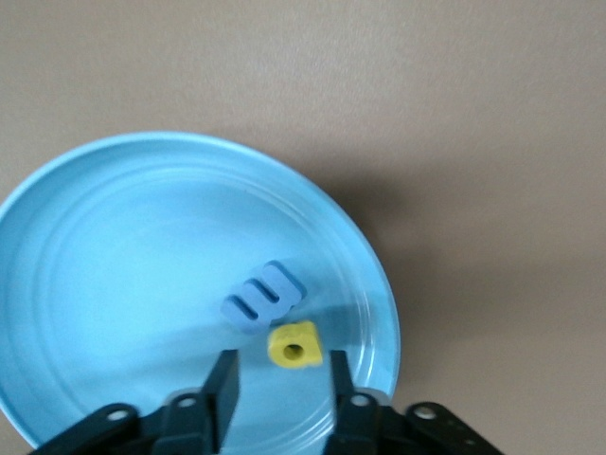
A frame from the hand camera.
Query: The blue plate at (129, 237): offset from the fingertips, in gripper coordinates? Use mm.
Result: Go 74 mm left, 58 mm up and 15 mm forward.
